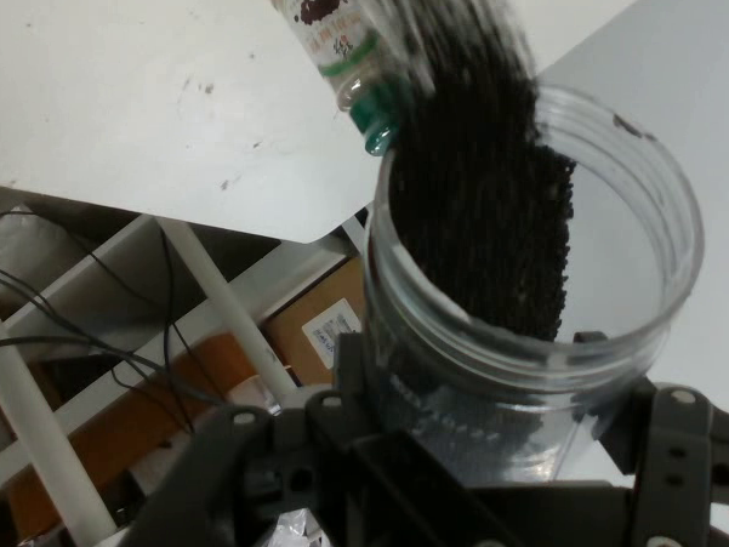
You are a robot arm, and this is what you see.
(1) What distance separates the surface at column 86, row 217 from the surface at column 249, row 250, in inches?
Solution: My estimate is 15.8 inches.
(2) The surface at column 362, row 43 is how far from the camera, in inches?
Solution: Looks like 13.7 inches.
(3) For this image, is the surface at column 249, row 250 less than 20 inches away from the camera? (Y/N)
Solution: N
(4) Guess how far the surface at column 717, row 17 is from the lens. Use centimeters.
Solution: Around 81.6 centimeters.
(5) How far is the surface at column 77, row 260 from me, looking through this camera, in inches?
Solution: Depth: 59.5 inches.
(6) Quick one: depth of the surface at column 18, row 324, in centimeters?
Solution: The surface at column 18, row 324 sits about 132.4 centimeters away.
